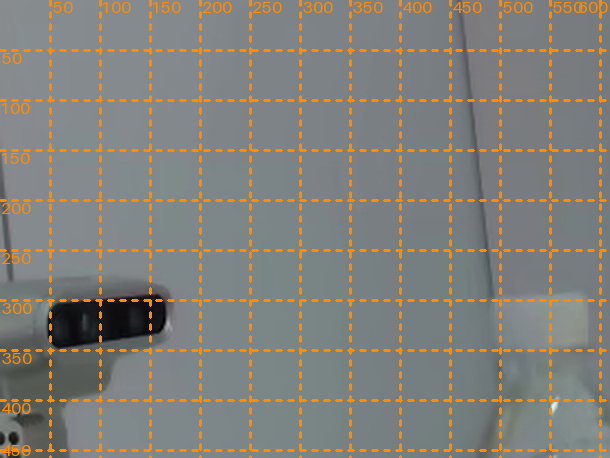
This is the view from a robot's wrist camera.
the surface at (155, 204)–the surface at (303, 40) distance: 17 centimeters.
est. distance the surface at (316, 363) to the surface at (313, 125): 18 centimeters.
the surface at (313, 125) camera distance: 98 centimeters.
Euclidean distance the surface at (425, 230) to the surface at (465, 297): 6 centimeters.
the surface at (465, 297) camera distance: 104 centimeters.
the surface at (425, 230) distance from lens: 102 centimeters.
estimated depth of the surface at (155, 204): 94 centimeters.
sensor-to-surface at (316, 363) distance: 99 centimeters.
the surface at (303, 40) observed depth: 98 centimeters.
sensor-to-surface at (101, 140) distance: 93 centimeters.
